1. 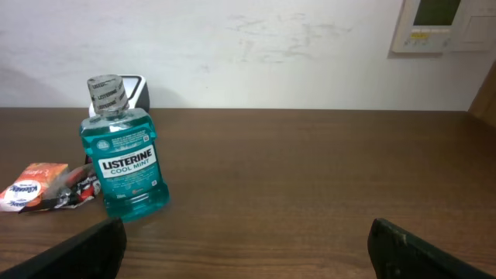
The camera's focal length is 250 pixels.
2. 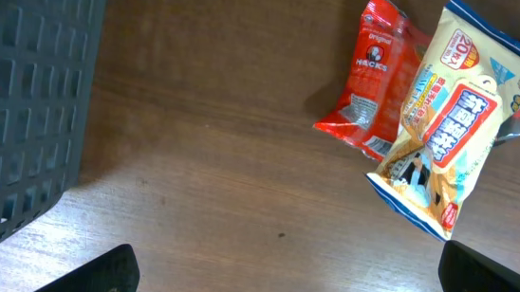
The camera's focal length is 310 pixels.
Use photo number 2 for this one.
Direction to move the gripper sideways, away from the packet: left.
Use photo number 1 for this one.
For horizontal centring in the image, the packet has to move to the right.
